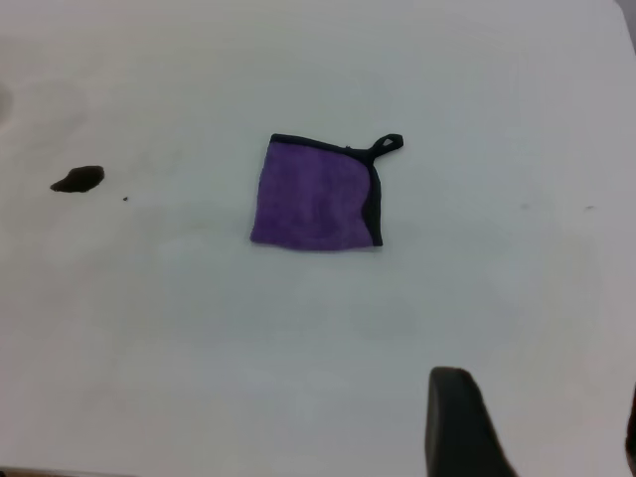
Question: Does the spot at (161, 253) sit beyond the 1100 mm mark from the camera? (yes/no)
Answer: no

Question: Does the spot at (376, 156) sit beyond the 300 mm mark from the camera? (yes/no)
Answer: yes

Question: Does the spot at (272, 224) sit beyond the 890 mm mark from the camera? (yes/no)
Answer: no

Question: Does the spot at (300, 165) sit beyond the 300 mm mark from the camera? (yes/no)
Answer: yes

Question: Does the spot at (388, 215) sit beyond the 800 mm mark from the camera? (yes/no)
Answer: no

Question: Does the spot at (267, 235) sit beyond the 360 mm mark from the camera? (yes/no)
Answer: yes

Question: Is the spot at (310, 135) less than 1000 mm away from where the picture was taken? (yes/no)
Answer: yes

Question: Measure the straight-line distance from the spot at (267, 235) to the spot at (310, 135). [millimeters]
Answer: 123 mm

